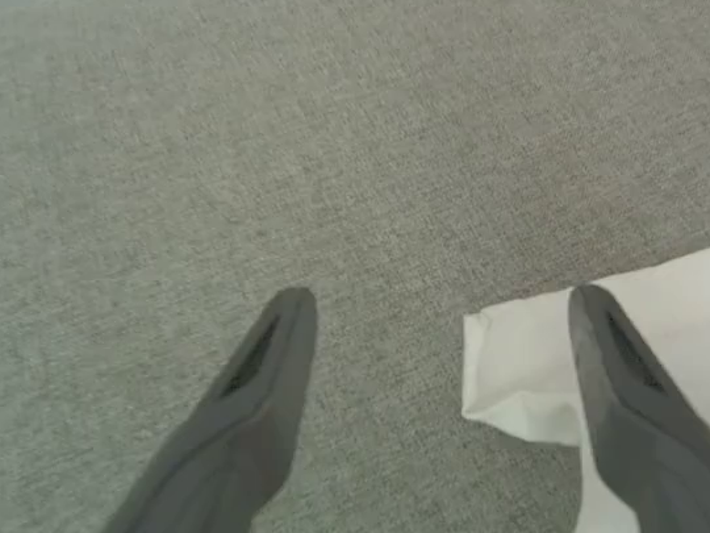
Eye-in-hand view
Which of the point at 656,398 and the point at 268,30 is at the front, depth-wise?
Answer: In this photo, of the point at 656,398 and the point at 268,30, the one closer to the camera is the point at 656,398.
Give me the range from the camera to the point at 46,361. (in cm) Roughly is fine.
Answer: The distance between the lens and the point at 46,361 is 17 centimeters.
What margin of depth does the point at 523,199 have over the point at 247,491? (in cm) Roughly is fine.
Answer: From the viewpoint, the point at 523,199 is farther than the point at 247,491 by approximately 9 centimeters.
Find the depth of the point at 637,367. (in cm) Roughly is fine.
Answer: Measured from the camera, the point at 637,367 is 8 centimeters away.
